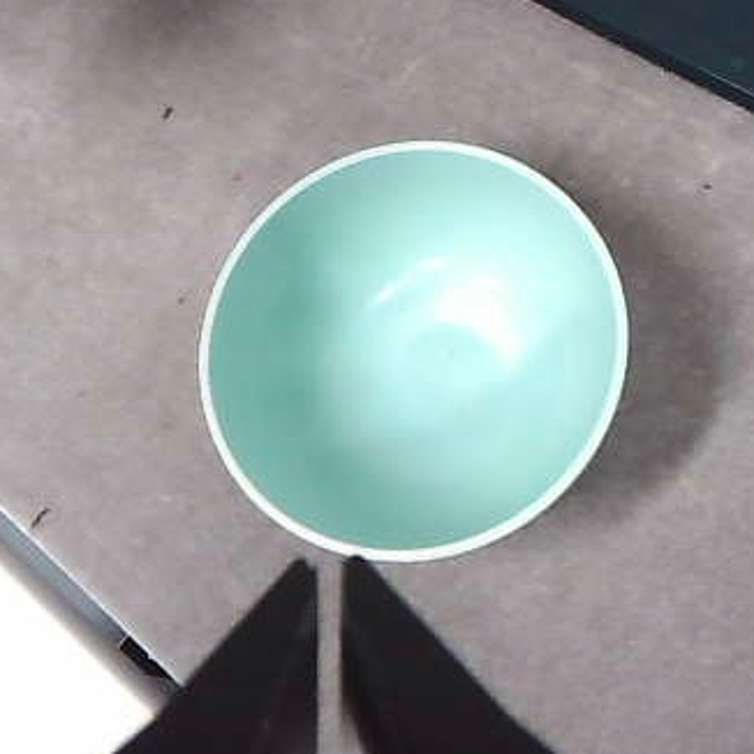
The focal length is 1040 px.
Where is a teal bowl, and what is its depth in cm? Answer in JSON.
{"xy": [415, 345], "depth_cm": 32.8}
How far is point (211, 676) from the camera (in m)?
0.092
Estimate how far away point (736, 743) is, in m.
0.282
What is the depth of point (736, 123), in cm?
32.9
